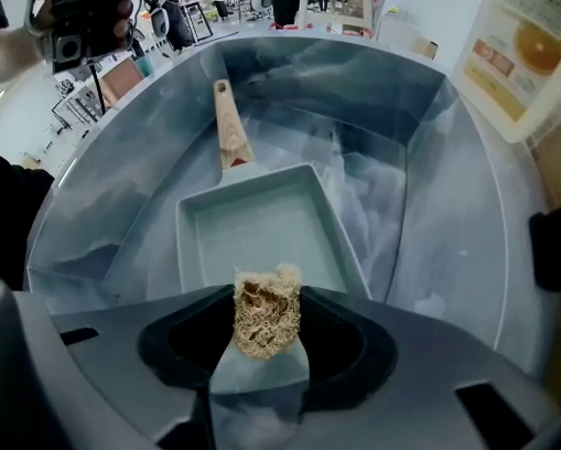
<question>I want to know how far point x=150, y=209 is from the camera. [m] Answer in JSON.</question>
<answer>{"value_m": 0.20}</answer>
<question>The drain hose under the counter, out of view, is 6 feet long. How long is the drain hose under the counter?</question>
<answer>6 feet</answer>
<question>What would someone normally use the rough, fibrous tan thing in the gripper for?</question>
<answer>Scrubbing things clean</answer>
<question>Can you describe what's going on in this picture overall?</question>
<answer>A gripper holds a rough, tan, fibrous scrubber over a grey basin where a square pan with a wooden handle is lying. A bottle with an orange fruit on its label stands off to the right. Behind the basin is a bright, cluttered room with assorted furniture and equipment.</answer>
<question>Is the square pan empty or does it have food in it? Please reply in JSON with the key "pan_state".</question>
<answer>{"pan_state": "empty"}</answer>
